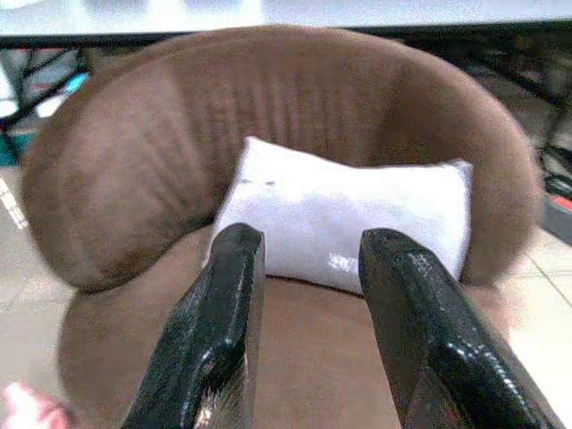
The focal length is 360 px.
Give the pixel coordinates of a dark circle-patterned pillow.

no dark circle-patterned pillow in view

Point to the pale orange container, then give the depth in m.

can't see any pale orange container

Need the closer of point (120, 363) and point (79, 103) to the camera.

point (120, 363)

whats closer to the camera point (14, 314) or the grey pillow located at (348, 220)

the grey pillow located at (348, 220)

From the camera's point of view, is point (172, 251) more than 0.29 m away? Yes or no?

yes

